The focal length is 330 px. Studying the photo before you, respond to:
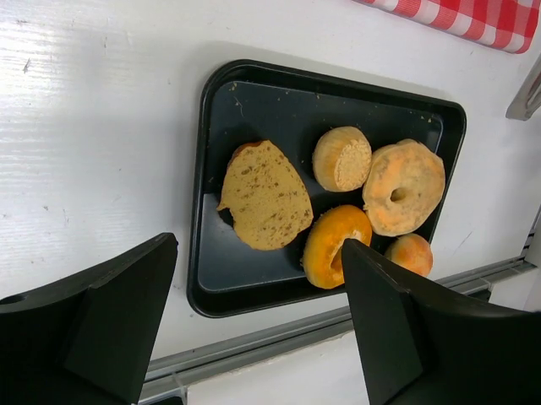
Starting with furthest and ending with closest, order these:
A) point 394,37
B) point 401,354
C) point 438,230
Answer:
1. point 438,230
2. point 394,37
3. point 401,354

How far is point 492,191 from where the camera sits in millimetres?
540

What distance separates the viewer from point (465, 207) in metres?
0.518

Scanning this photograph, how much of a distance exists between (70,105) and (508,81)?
535mm

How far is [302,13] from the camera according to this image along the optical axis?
285mm

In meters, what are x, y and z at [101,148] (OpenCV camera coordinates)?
(-0.127, -0.043, 0.247)

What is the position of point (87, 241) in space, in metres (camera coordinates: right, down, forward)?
(-0.148, 0.029, 0.266)

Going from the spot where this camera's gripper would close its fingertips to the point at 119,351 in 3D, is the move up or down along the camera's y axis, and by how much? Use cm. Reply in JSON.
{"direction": "down", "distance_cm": 2.6}

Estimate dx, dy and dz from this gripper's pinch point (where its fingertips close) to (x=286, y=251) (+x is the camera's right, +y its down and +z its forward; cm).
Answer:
(2.3, 3.5, 22.0)

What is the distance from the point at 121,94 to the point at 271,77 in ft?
0.392

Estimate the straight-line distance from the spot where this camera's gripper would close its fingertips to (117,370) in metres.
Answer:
0.073

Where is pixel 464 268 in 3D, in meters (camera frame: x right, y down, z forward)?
(0.347, 0.113, 0.589)

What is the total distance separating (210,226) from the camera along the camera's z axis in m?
0.314

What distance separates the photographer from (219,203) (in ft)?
0.955

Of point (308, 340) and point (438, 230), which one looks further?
point (438, 230)

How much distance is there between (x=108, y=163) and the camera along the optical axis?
0.832ft

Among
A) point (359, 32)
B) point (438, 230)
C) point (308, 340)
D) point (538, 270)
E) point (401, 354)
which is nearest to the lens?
point (401, 354)

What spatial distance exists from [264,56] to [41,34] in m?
0.159

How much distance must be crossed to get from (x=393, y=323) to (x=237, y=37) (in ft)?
0.826

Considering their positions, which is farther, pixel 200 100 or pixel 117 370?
pixel 200 100

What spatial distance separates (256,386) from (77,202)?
1.019ft

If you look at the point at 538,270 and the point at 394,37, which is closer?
the point at 394,37

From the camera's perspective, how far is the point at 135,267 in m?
0.107

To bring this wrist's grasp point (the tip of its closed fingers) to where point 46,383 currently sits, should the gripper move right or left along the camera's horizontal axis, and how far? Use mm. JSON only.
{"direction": "left", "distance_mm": 40}

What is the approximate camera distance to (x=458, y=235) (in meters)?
0.539

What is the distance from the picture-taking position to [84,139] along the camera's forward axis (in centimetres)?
24.0

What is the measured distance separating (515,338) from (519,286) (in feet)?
2.801
